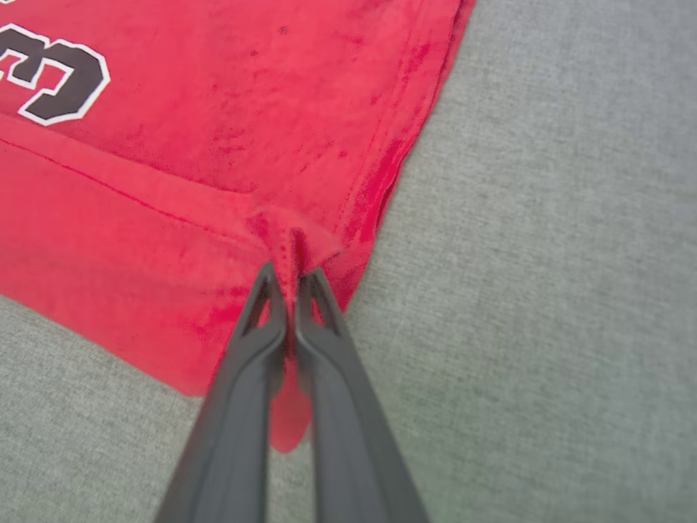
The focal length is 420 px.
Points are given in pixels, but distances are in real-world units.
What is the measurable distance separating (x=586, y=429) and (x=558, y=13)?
0.179 m

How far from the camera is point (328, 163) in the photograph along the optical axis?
0.166 meters

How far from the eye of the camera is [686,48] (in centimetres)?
19.8

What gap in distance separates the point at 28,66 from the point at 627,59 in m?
0.278

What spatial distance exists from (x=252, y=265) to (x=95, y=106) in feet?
0.365

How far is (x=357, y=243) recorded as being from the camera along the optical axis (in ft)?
0.510

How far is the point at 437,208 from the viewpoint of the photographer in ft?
0.542

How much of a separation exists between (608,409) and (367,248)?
0.094 m

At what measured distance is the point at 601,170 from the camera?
0.174 metres

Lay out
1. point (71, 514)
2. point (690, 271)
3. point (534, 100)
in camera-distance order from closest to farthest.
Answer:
point (71, 514) < point (690, 271) < point (534, 100)

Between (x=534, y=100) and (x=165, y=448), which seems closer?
(x=165, y=448)

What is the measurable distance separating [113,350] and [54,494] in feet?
0.176

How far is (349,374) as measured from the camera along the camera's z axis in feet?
0.240

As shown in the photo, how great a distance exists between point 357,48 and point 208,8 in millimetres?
76

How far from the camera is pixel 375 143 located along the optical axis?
0.169 m

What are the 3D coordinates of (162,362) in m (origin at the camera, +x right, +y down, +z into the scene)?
(-0.067, 0.036, 0.143)

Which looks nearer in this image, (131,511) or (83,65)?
(131,511)

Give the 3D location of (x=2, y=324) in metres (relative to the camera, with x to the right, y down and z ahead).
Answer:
(-0.137, 0.026, 0.146)

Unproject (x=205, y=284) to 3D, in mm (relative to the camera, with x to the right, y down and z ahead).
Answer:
(-50, 8, 141)

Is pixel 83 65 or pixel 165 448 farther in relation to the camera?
pixel 83 65

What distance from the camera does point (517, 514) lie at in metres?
0.139

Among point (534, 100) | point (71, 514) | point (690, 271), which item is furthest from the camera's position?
point (534, 100)

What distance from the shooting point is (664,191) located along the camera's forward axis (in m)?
0.173
